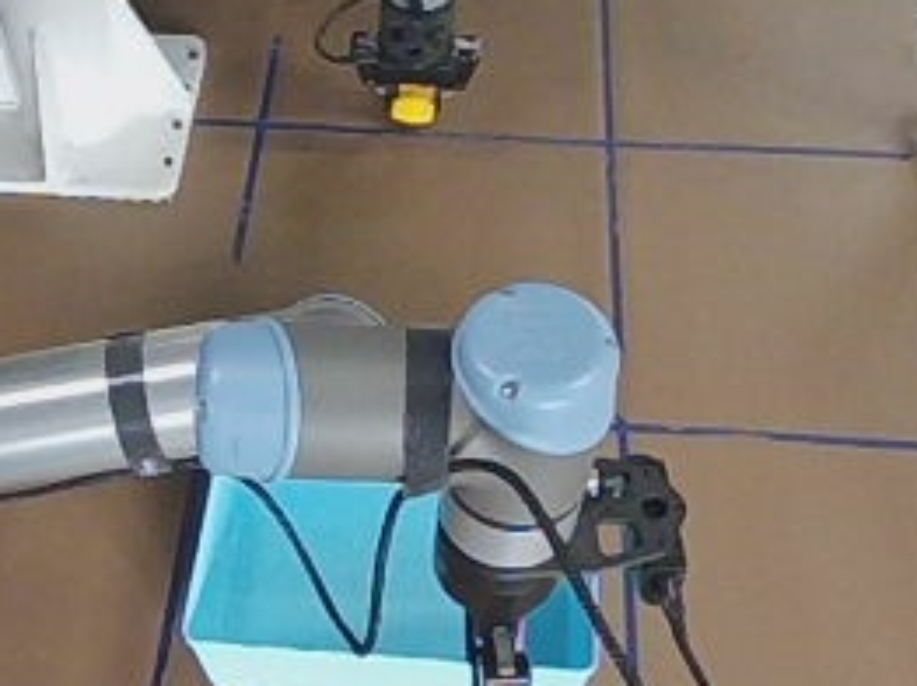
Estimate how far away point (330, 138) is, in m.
1.468
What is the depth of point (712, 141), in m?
1.470
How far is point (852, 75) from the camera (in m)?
1.535
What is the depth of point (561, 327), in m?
0.576
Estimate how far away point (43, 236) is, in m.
1.384
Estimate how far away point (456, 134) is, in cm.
147.4
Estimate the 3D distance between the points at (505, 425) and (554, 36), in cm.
112.7
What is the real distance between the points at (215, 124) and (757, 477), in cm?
72.1
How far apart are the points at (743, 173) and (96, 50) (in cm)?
71.9
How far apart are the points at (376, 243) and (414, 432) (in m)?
0.823
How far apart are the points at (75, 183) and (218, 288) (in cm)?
21.8
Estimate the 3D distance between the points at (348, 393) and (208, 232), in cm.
84.0
